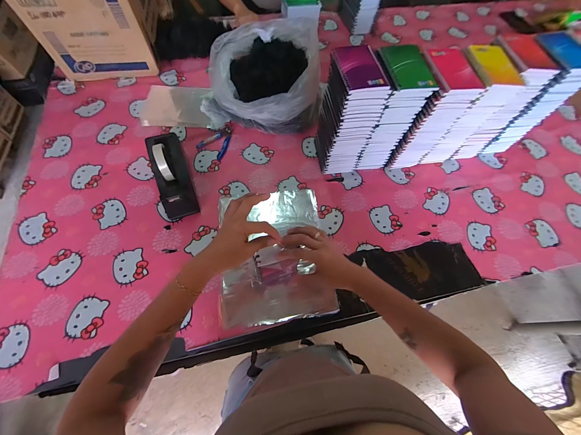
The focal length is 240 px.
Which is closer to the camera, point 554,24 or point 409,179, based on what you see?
point 409,179

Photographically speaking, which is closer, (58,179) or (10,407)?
(58,179)

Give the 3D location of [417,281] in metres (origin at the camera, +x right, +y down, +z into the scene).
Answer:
(0.319, 0.160, 0.609)

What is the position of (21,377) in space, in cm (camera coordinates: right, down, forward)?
(-51.6, 30.7, 46.8)

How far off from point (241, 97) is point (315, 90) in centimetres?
21.9

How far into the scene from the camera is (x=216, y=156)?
0.718 m

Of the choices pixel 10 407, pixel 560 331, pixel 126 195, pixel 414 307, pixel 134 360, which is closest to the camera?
pixel 134 360

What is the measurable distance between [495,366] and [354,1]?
1232mm

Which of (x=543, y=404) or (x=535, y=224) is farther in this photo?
(x=543, y=404)

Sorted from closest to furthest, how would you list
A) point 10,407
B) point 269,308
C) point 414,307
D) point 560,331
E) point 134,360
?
point 134,360 → point 414,307 → point 269,308 → point 10,407 → point 560,331

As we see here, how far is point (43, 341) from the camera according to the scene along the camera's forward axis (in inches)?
19.59

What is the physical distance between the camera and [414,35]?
3.510ft

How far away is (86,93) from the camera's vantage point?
82.2 centimetres

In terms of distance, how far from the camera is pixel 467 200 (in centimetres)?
70.5

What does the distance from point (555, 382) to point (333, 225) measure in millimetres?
1859

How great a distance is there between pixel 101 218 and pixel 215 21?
87.1 cm

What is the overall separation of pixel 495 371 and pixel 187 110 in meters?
1.054

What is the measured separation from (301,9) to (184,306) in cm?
111.5

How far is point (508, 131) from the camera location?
695mm

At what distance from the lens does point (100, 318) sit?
1.708ft

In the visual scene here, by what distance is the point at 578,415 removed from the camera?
3.681ft

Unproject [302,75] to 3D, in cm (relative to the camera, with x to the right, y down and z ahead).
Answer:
(3.1, -36.7, 62.9)

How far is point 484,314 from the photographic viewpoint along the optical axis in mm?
1484
